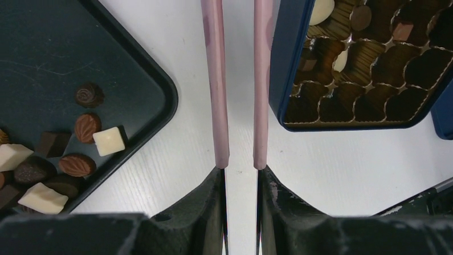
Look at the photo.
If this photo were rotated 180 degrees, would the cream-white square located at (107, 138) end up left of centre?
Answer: no
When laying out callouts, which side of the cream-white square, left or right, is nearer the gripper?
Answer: right
